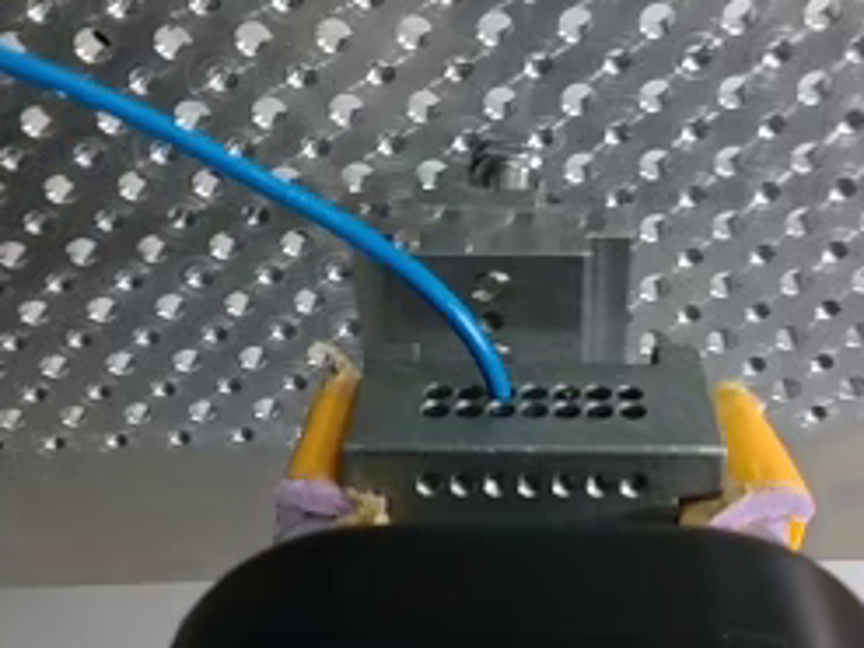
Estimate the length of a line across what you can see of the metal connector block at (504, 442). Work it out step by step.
Physical span: about 3.9 cm
Endpoints: (351, 444), (718, 440)
Span in pixels = sqrt((718 - 351)^2 + (444 - 440)^2) = 367 px
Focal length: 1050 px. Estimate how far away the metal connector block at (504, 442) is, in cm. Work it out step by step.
Depth = focal length * physical span / span in pixels = 1050 * 3.9 / 367 = 11.2 cm
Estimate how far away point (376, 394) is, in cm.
12.1
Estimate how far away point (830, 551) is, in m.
0.363
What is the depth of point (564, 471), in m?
0.112
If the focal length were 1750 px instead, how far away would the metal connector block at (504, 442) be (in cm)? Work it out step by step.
Depth = focal length * physical span / span in pixels = 1750 * 3.9 / 367 = 18.6 cm
